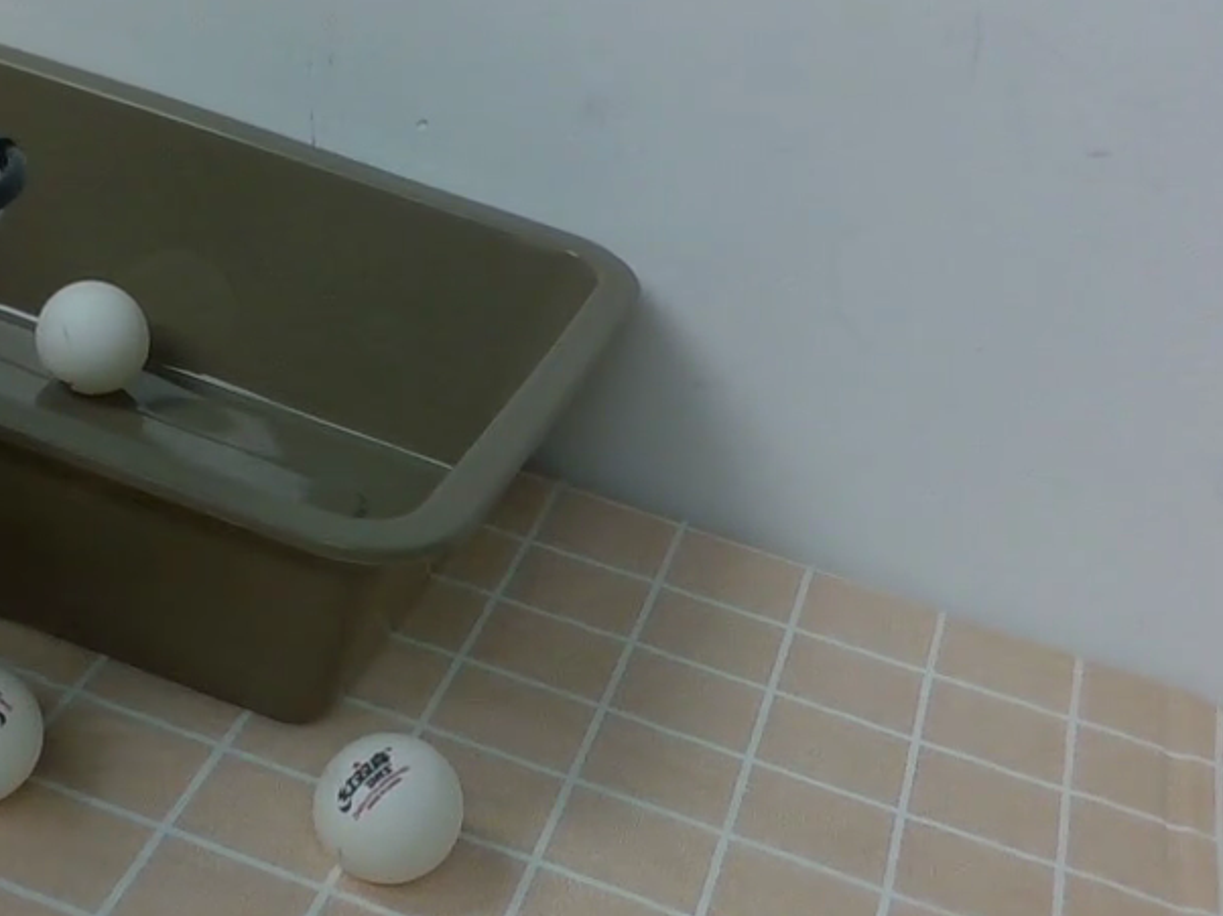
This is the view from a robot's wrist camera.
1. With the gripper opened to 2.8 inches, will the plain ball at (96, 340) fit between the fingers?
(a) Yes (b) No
a
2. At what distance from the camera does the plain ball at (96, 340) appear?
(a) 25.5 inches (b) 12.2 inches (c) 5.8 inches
a
